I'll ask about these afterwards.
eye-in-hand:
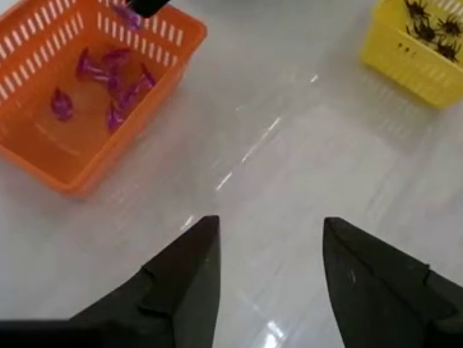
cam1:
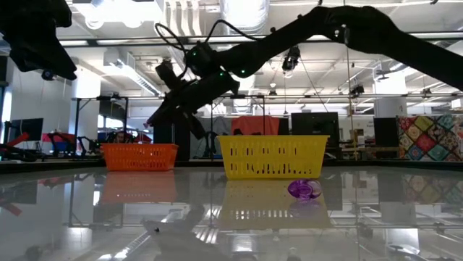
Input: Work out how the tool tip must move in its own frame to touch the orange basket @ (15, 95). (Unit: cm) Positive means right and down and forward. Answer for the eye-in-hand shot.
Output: -16.8, -0.1, 19.6
